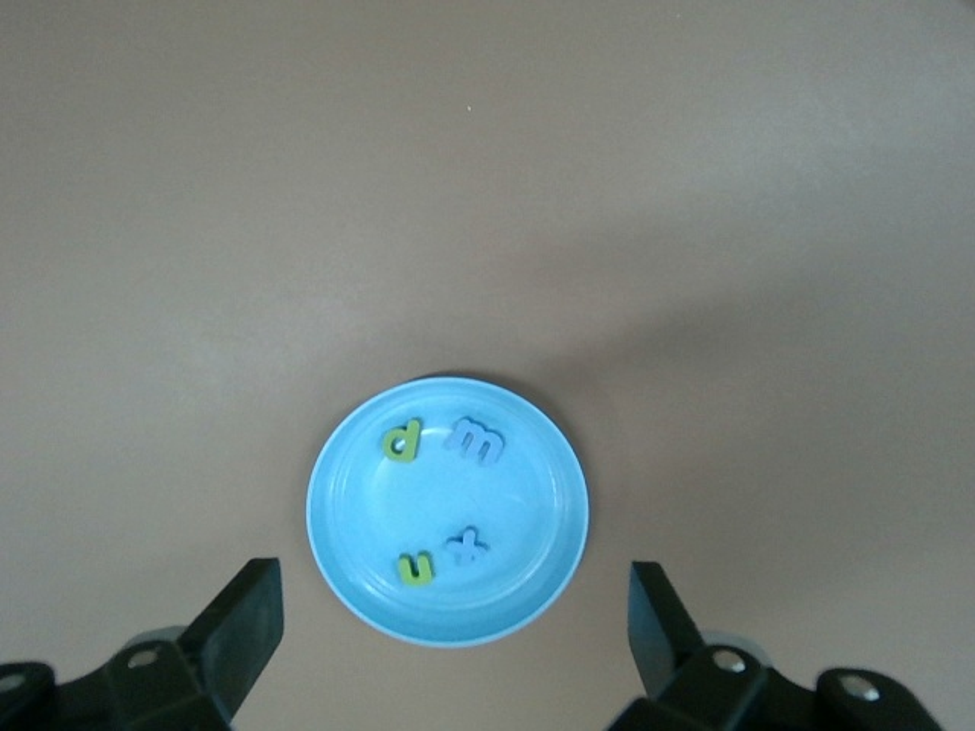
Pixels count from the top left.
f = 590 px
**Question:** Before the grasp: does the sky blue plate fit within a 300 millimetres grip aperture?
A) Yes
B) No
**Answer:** A

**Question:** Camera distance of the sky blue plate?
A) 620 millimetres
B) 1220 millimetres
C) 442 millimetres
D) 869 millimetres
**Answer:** C

